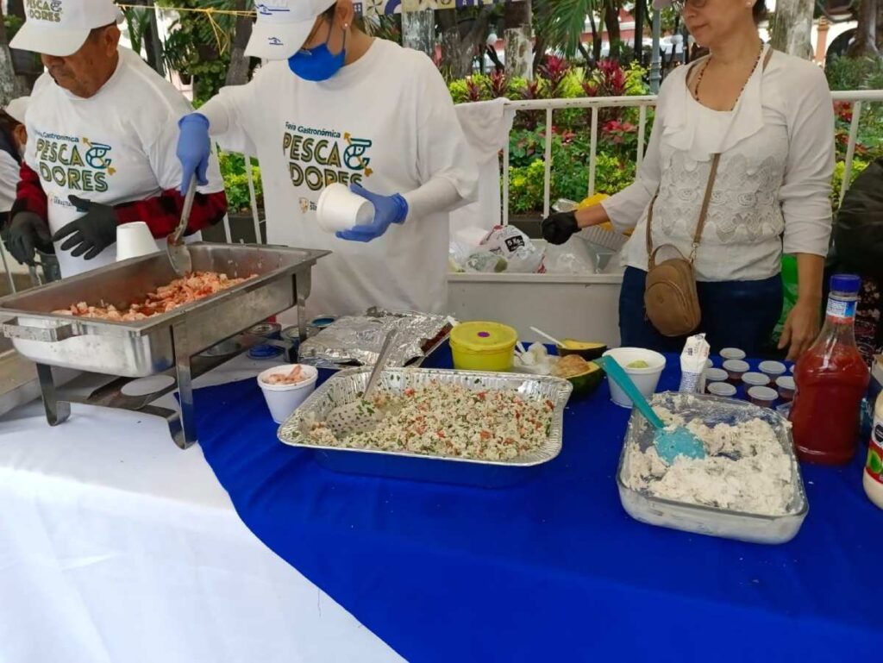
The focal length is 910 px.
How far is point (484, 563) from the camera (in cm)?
128.9
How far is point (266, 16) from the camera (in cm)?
191.2
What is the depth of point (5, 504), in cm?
158.0
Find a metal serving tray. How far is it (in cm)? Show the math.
Position in the image: (428, 464)
Endpoints: (282, 427), (560, 429)
Apparent span = √((560 - 282)² + (429 - 427)²) = 278 px
Real span ≈ 45.2 cm
Distance = focal length × real span / apparent span = 910 × 45.2 / 278 = 148.0 cm
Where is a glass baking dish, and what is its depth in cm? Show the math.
Position in the image: (703, 512)
Endpoints: (625, 438), (804, 517)
Apparent span = √((804 - 625)² + (517 - 438)²) = 196 px
Real span ≈ 28.1 cm
Distance = focal length × real span / apparent span = 910 × 28.1 / 196 = 130.5 cm
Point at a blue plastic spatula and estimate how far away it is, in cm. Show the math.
Position in the image: (663, 434)
Endpoints: (602, 359), (691, 457)
Apparent span = √((691 - 602)² + (457 - 359)²) = 132 px
Real span ≈ 20.8 cm
Distance = focal length × real span / apparent span = 910 × 20.8 / 132 = 143.4 cm
